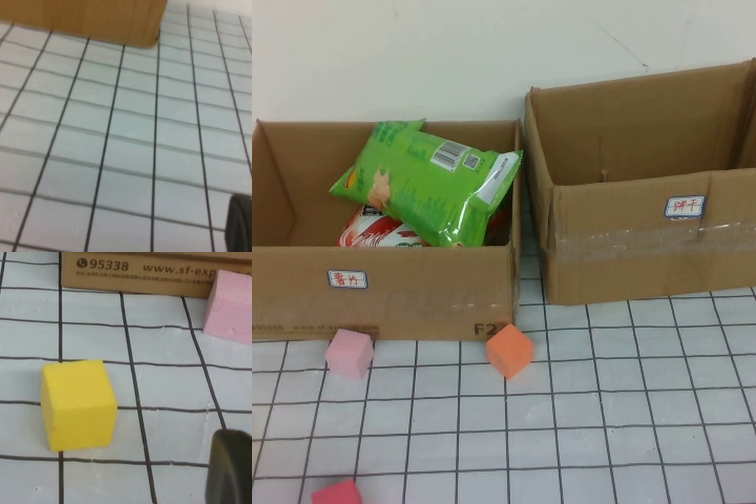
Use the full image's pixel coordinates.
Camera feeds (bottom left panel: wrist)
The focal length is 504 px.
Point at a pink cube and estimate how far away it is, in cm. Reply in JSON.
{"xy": [237, 306], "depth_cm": 36.3}
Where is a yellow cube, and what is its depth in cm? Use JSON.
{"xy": [78, 403], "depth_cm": 27.9}
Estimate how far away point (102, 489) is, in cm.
28.1
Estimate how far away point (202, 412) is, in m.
0.33
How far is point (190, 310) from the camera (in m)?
0.41
